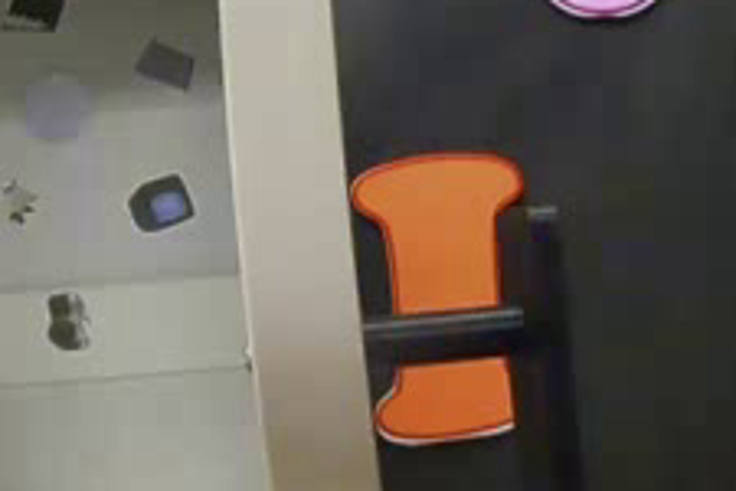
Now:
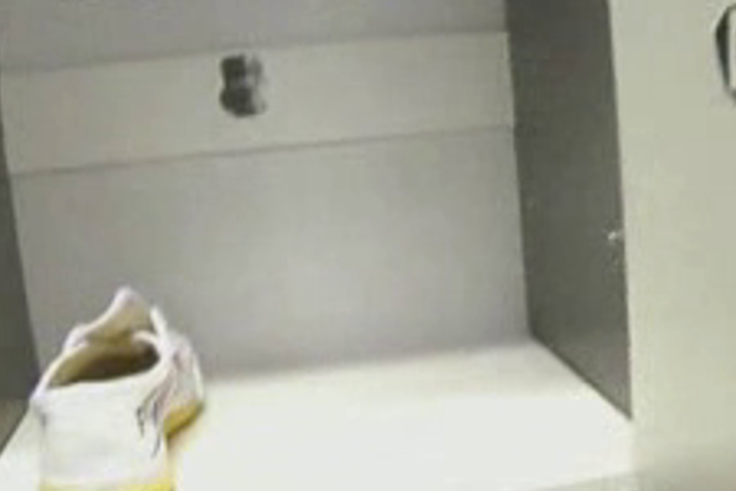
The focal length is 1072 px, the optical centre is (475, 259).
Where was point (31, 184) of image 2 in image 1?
out of view
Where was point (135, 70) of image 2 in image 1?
out of view
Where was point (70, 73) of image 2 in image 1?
out of view
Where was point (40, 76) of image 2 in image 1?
out of view
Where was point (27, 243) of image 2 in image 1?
out of view
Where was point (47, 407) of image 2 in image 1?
out of view
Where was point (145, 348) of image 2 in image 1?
out of view
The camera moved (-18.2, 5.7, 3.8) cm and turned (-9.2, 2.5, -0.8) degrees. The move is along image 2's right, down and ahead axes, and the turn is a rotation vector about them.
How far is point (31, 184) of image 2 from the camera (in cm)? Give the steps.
Match in image 1: out of view, so can't triangulate
Estimated depth ≈ 69.8 cm
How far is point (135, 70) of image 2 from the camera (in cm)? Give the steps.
Match in image 1: out of view, so can't triangulate
Estimated depth ≈ 69.9 cm
